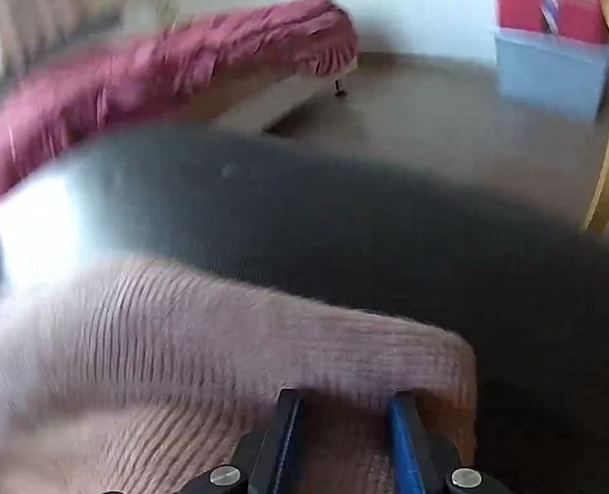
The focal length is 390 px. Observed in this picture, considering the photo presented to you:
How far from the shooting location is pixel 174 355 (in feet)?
0.407

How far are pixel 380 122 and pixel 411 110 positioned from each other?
0.647ft

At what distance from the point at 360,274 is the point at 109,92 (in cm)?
96.9

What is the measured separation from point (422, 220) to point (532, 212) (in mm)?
76

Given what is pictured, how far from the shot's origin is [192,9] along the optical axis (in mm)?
2761

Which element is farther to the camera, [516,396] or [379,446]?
[516,396]

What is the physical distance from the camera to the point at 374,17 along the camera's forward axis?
216.6 centimetres

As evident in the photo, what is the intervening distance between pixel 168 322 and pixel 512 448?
0.457ft

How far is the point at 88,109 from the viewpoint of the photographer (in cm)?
85.9

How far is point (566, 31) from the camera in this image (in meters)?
1.231

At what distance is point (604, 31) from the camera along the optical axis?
112.0cm

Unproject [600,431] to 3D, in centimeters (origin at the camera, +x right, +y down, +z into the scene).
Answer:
(12.4, 7.3, 11.4)

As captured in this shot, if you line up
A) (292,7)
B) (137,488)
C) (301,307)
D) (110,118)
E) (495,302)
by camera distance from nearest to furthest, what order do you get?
(137,488) → (301,307) → (495,302) → (110,118) → (292,7)

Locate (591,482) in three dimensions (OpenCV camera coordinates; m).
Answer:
(0.111, 0.088, 0.099)

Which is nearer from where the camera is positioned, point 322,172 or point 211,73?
point 322,172

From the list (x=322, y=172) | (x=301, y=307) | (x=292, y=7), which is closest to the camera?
(x=301, y=307)

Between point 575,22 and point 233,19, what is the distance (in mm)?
1542

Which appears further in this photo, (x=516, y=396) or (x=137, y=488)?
(x=516, y=396)

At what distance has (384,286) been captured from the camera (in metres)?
0.203

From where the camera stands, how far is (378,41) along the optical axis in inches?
89.24

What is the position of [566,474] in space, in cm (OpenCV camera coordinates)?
(10.1, 8.5, 10.6)

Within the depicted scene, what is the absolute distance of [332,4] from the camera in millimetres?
1590

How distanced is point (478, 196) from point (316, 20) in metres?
1.550
